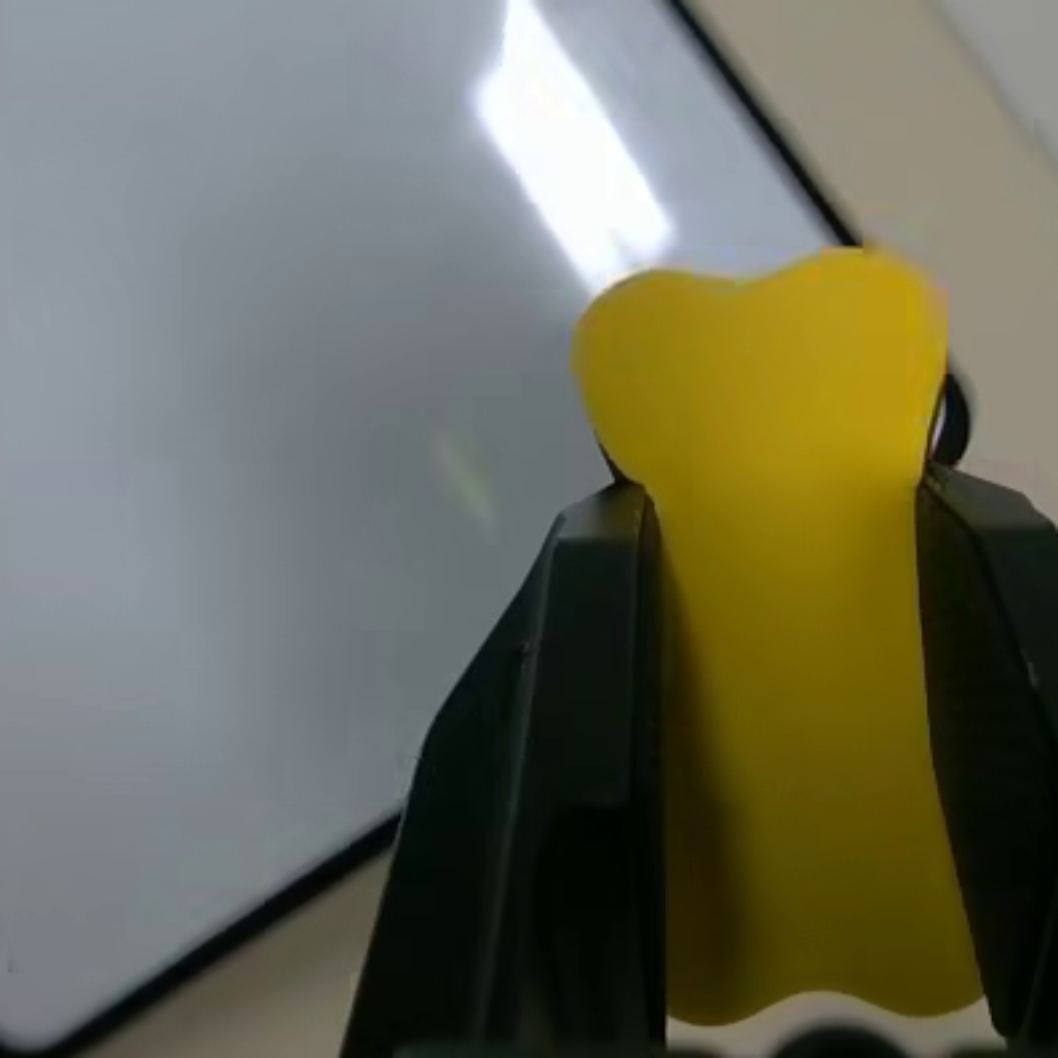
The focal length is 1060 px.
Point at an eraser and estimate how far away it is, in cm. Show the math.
Location: (773, 631)
Edge pixels: (756, 277), (791, 995)
Span in pixels = sqrt((791 - 756)^2 + (995 - 277)^2) = 719 px
True span ≈ 6.2 cm
Depth = focal length * true span / span in pixels = 1060 * 6.2 / 719 = 9.1 cm
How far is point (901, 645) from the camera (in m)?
0.092
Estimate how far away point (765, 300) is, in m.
0.098
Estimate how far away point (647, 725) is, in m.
0.066
